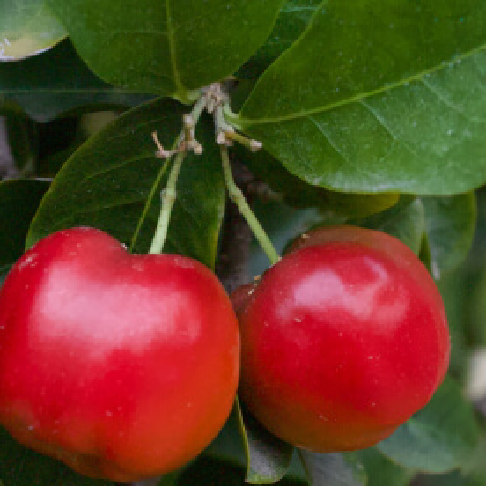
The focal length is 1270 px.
How far does the camera sit from the fruit stem at (175,171)? I need it in cm.
12 cm.
How far does the pair of red fruit at (191,340) sit from the fruit stem at (175,171)? I need it in cm.
2 cm.
Of the spot at pixel (57,66) and the spot at pixel (171,342), which has the smaller depth?
The spot at pixel (171,342).
The red acerola fruit at (111,356) — depth? I need it in cm.
11 cm.
How far away does the pair of red fruit at (191,340) sit from the point where this was shot? I need it in cm.
11 cm.
Find the distance between the spot at pixel (301,58) and the spot at pixel (171,342). I need it in cm.
3 cm.
please estimate depth for the spot at pixel (301,58)
I need it in cm.
12 cm.
